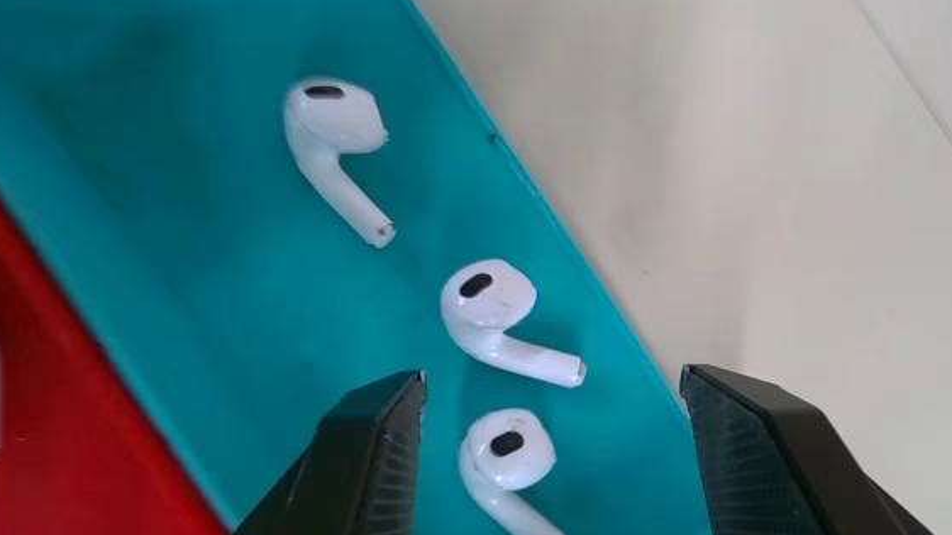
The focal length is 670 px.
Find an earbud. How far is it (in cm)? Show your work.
Pixel: (332, 115)
Opposite edges: (332, 80), (342, 217)
Size in pixels = sqrt((342 - 332)^2 + (217 - 80)^2) = 137 px
Physical size: about 3.3 cm
Distance = focal length * physical size / size in pixels = 670 * 3.3 / 137 = 16.1 cm
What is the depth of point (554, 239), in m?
0.17
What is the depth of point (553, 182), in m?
0.18
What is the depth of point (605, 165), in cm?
18.2
